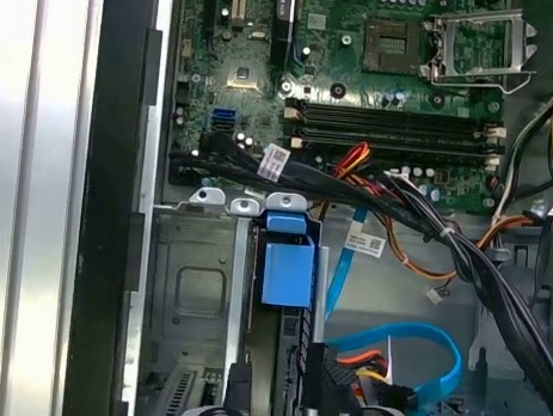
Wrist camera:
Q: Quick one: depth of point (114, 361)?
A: ~7.2 in
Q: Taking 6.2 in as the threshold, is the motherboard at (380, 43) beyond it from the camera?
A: Yes
